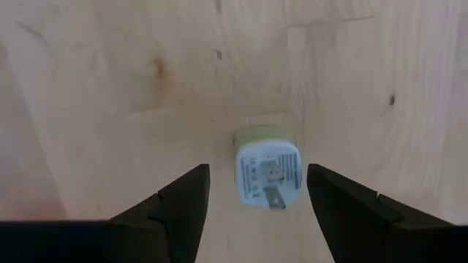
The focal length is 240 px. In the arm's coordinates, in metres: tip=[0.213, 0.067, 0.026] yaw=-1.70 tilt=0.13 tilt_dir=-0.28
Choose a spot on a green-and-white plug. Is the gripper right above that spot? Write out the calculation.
Green-and-white plug: at (268, 167)
Spot straight below the gripper: (258, 173)
Gap right in the image ~ 0.005 m
Gap up in the image ~ 0.004 m
Image right, in the arm's axes = (cos(yaw), sin(yaw)) = (cos(-1.70), sin(-1.70)) = (-0.129, -0.992)
Image up, in the arm's axes = (-sin(yaw), cos(yaw)) = (0.992, -0.129)
Move = gap right * image right + gap up * image up = 0.005 * (-0.129, -0.992) + 0.004 * (0.992, -0.129) = (0.003, -0.005) m
Goal = tip + move = (0.213, 0.067) + (0.003, -0.005) = (0.216, 0.062) m
Length of the move = sqrt(0.003**2 + (-0.005)**2) = 0.006 m
Lined up (within 0.02 m)? 0.006 < 0.02, so yes
